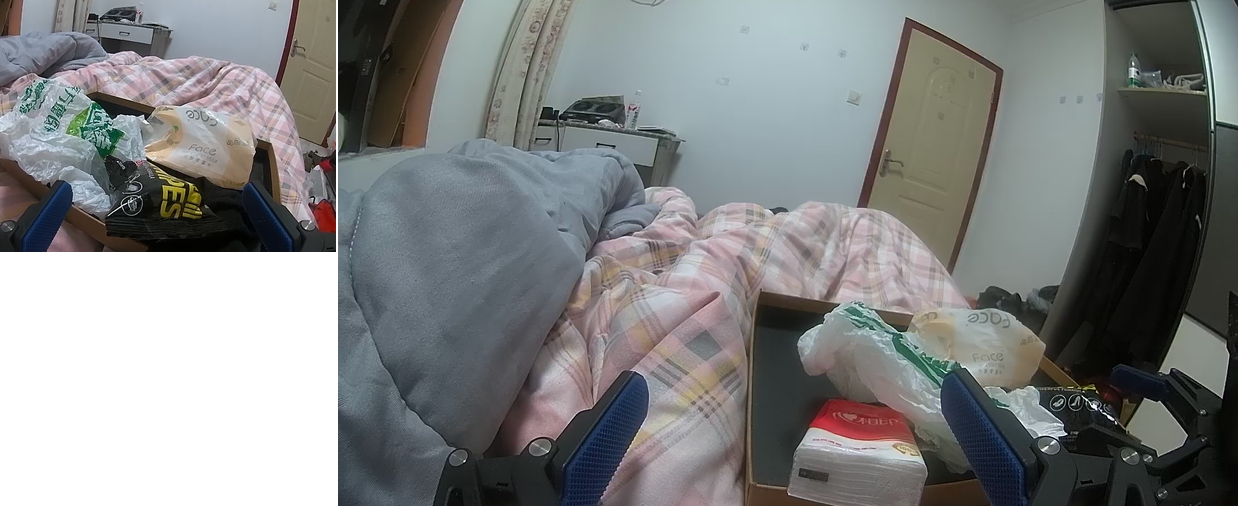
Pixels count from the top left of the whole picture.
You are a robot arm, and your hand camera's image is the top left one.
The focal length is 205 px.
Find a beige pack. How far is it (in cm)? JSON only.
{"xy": [207, 147], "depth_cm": 23.0}
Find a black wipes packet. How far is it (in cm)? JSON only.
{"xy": [160, 210], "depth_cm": 10.4}
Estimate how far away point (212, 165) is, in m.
0.220
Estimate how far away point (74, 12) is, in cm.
167.8
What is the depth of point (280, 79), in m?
1.782
